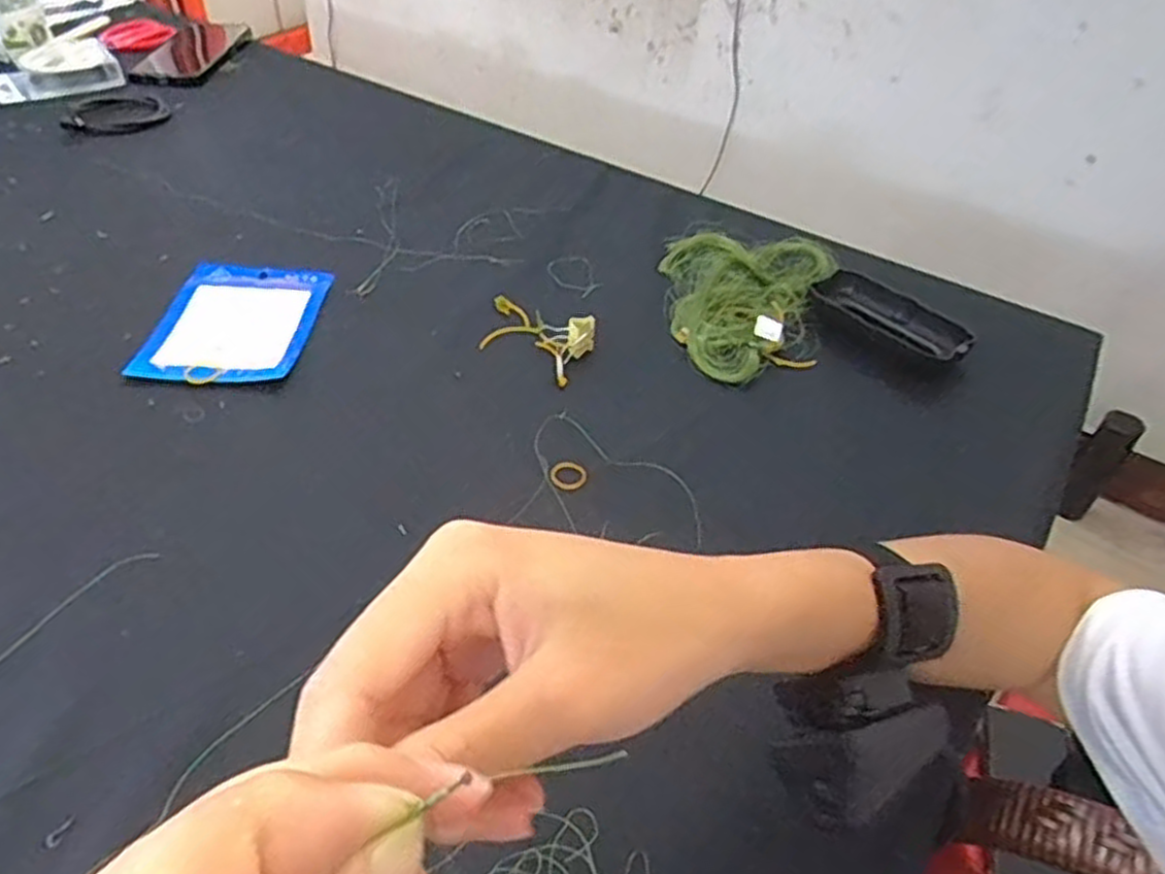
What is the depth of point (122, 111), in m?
0.75
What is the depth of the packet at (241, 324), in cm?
53.2
